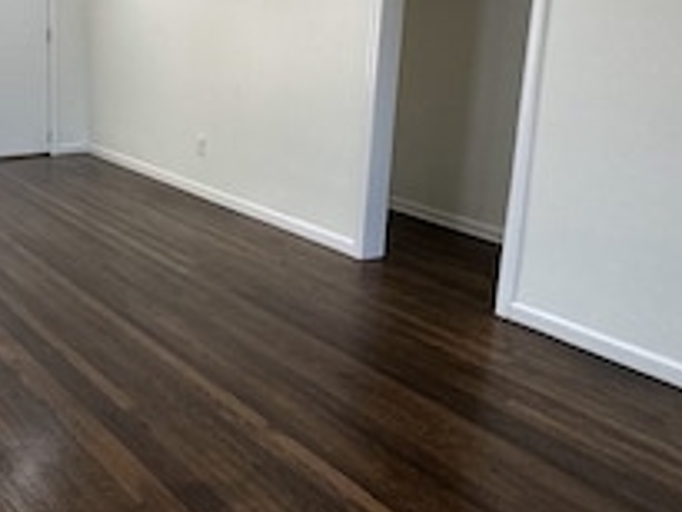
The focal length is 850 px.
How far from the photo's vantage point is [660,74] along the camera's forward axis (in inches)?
135

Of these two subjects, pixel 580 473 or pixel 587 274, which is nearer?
pixel 580 473

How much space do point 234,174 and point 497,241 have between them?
1.57 meters

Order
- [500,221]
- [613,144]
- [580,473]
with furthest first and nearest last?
[500,221], [613,144], [580,473]

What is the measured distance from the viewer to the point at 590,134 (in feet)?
12.1

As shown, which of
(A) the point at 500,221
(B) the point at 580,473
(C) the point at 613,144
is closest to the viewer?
(B) the point at 580,473

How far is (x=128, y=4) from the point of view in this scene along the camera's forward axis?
20.0ft

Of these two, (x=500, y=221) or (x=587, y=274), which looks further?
(x=500, y=221)

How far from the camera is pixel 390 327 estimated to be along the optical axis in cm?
384

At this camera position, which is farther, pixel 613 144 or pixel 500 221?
pixel 500 221

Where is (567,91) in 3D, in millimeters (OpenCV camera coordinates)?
(832, -670, 3706)

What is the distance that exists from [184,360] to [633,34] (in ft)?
6.71

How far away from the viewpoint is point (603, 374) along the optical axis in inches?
144

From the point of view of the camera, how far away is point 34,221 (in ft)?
15.8

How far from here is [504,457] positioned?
2937mm

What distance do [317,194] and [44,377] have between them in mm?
2235

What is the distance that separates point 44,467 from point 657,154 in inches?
96.0

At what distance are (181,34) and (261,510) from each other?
3943 mm

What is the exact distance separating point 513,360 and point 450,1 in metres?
2.51

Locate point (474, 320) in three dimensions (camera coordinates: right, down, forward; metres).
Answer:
(0.51, 0.26, 4.02)

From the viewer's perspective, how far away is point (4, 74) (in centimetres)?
623

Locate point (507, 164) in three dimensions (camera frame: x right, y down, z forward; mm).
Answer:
(856, -539, 5232)

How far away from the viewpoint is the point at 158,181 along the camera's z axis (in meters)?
6.07
